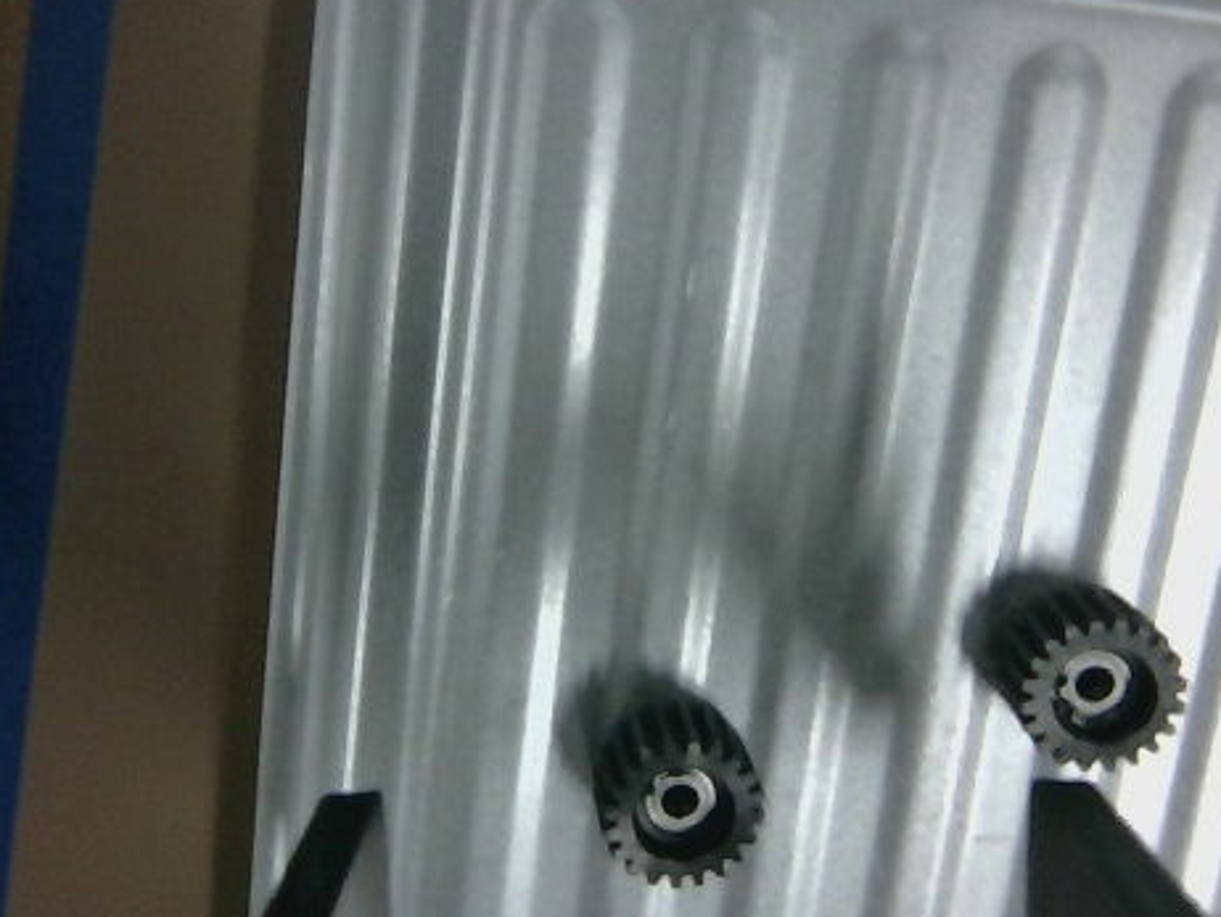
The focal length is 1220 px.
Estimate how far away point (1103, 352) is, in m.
0.160
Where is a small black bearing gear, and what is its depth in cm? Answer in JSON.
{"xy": [677, 794], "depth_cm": 16.2}
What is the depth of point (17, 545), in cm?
16.2
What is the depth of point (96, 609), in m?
0.164
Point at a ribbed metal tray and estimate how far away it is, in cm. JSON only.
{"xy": [865, 188], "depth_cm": 15.5}
